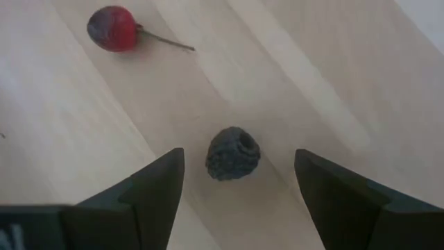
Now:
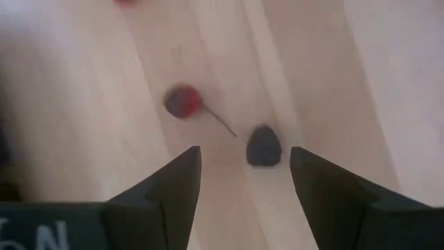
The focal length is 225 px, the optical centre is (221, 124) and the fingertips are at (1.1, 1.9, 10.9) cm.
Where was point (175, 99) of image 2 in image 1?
[98, 21]
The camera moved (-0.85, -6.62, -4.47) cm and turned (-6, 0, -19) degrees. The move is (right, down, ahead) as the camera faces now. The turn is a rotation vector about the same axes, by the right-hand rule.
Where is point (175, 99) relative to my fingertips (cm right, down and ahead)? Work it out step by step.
Match in image 1: (98, 21)
Lens distortion: small
Without the rotation = (98, 21) rotated by (6, 0, 19) degrees = (137, -46)
Disparity in y = -46 - 99 = -145 px
Pixels from centre = -46 - 124 = -170 px
Depth = (focal length × move down - pixels from centre × move ahead) / disparity = (225 × (-6.62) - (-170) × (-4.47)) / (-145) = (-1489.5 - 759.9) / (-145) = -2249.4 / (-145) = 15.5 cm
Right of the camera = (x - centre x) × depth / focal length = (175 - 221) × 15.5 / 225 = -3.2 cm
Down from the camera = (y - centre y) × depth / focal length = (99 - 124) × 15.5 / 225 = -1.7 cm
From the fingertips = (right, down, depth) - fingertips = (-3.2, -1.7, 15.5) - (1.1, 1.9, 10.9) = (-4.3, -3.6, 4.6) cm
Would closing now pinch that exact spot? no
